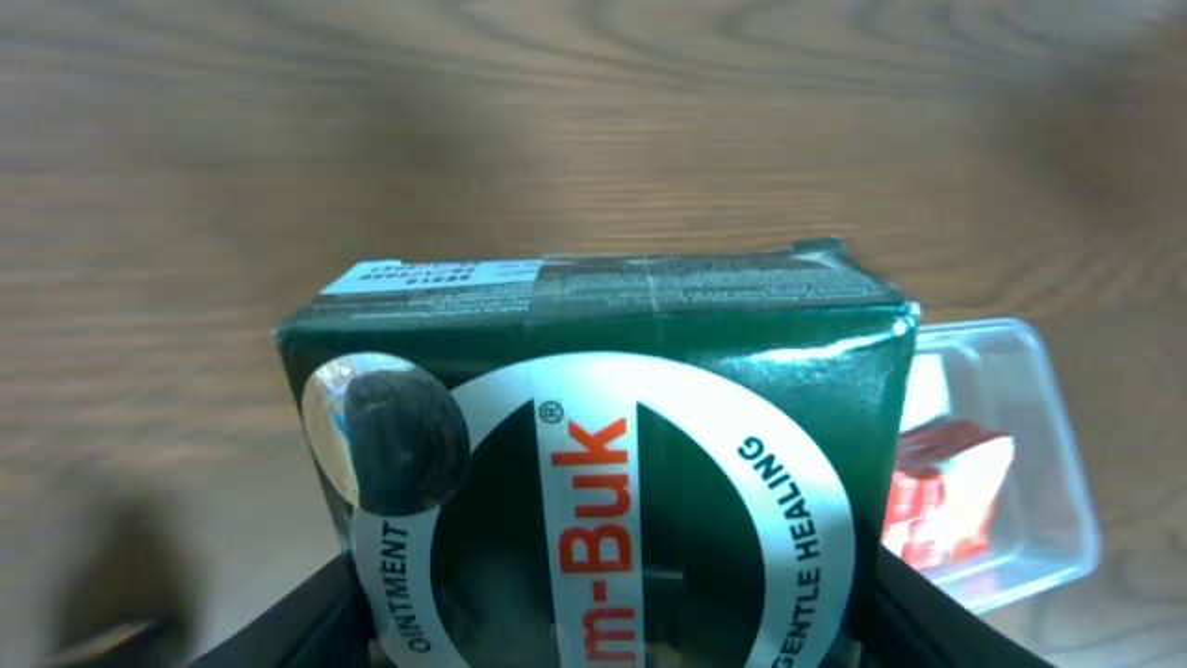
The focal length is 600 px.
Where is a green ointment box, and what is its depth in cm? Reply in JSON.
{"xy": [599, 420], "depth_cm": 5.8}
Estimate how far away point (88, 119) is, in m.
0.289
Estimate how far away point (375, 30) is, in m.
0.348
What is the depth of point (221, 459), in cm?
27.4
